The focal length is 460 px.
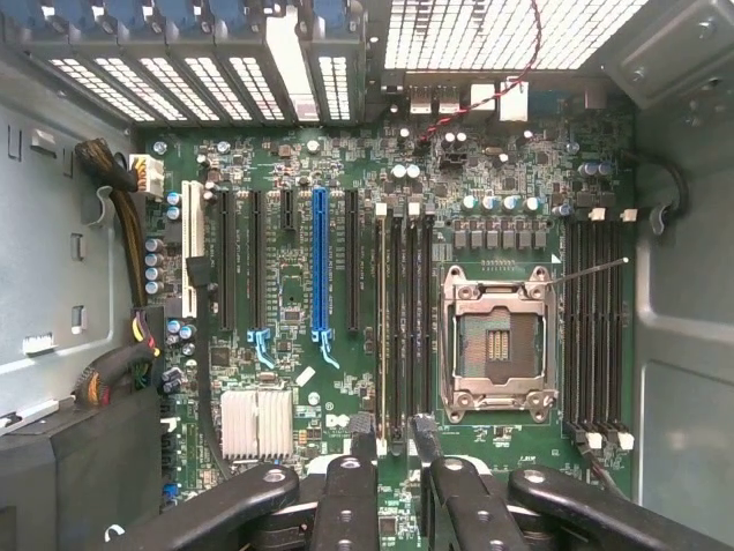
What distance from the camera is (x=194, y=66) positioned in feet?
0.690

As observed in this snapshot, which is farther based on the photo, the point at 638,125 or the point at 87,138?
the point at 638,125

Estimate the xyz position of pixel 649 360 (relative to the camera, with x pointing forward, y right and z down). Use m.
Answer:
(0.286, 0.179, 0.054)

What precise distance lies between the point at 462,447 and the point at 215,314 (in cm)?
18.5

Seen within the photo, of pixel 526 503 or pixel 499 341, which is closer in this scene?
pixel 526 503

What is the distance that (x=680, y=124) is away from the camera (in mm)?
258

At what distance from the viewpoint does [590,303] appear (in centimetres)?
29.8

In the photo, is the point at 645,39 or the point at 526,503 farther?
the point at 645,39

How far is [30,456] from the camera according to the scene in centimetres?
17.5

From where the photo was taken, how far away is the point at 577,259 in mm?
297

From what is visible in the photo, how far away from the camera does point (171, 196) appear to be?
11.36 inches

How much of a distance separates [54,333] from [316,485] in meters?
0.187

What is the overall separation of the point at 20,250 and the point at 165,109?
11.4cm

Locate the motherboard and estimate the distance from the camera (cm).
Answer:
(285, 343), 29.6 cm

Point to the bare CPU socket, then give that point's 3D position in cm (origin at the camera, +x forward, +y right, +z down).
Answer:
(497, 343), at (29.6, 8.5, 4.4)

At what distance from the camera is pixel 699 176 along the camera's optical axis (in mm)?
248

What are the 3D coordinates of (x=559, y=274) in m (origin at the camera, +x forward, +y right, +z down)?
(0.299, 0.127, -0.001)

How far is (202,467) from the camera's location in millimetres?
297

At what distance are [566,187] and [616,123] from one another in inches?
2.19
